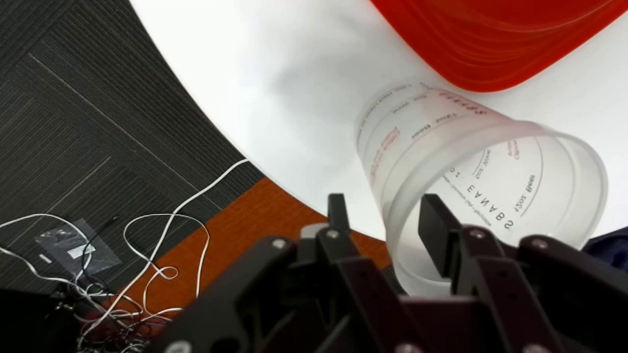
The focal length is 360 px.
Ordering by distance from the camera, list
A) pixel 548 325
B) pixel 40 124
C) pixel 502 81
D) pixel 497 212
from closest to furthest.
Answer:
pixel 548 325 → pixel 497 212 → pixel 502 81 → pixel 40 124

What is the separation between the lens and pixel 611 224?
13.44 inches

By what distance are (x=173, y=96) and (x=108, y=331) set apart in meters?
1.003

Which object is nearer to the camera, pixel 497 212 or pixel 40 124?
pixel 497 212

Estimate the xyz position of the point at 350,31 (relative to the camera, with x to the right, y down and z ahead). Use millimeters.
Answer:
(21, -92, 226)

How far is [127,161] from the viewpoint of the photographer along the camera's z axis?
1.049 m

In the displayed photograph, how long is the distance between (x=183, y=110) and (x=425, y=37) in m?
0.897

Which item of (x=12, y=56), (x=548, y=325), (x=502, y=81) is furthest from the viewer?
(x=12, y=56)

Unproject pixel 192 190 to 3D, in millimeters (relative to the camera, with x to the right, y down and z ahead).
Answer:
(-393, 44, 1134)

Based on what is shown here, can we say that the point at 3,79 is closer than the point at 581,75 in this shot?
No

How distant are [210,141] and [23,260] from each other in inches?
29.91

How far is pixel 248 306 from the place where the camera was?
93mm

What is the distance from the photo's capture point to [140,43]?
0.893 metres

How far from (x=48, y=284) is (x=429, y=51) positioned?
1.491 metres

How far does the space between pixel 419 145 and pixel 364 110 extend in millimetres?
103

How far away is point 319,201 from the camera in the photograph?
291mm

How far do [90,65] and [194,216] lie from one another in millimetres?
523

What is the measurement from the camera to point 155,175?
42.77 inches

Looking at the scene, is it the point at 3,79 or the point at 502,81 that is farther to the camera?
the point at 3,79

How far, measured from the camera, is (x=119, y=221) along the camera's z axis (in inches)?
45.31

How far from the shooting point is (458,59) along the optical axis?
22.7cm

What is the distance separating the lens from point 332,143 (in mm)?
265

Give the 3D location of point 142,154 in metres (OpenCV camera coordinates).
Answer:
(-0.506, -0.067, 1.045)
